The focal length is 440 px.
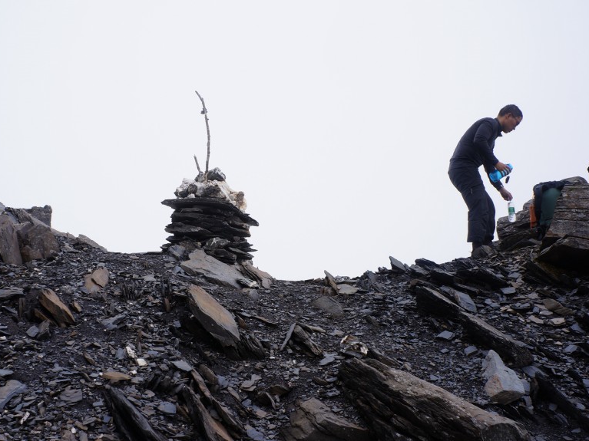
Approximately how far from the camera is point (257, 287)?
10.5 m

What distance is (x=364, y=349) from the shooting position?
7246 mm

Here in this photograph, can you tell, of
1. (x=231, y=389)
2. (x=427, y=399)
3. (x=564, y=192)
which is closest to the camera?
(x=427, y=399)

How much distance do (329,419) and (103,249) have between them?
7998 mm

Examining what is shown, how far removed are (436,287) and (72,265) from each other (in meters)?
7.56

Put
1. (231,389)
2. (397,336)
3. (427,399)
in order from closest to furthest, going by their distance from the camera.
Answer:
(427,399) < (231,389) < (397,336)

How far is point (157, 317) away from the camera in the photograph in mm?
7647

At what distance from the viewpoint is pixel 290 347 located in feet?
24.6

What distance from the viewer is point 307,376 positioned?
6643mm

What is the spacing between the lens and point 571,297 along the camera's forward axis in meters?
8.40

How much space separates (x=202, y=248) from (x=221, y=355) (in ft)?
17.9

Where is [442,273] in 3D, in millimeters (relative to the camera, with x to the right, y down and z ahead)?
(3254, 1168, 9814)

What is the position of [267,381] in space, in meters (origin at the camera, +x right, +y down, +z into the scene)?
(-0.40, 2.37, 6.49)

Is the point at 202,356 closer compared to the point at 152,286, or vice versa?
the point at 202,356

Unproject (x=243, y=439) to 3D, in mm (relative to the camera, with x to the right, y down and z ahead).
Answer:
(-632, 2673, 5379)

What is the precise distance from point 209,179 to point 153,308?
22.4 feet

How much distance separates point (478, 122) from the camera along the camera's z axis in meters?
12.2

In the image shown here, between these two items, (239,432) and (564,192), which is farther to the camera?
(564,192)

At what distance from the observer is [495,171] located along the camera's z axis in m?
12.1

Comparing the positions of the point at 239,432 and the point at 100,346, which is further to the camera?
the point at 100,346

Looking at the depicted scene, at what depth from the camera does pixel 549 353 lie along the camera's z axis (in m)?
6.94

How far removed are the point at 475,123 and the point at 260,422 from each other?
10.1 meters

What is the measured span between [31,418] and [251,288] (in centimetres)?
570
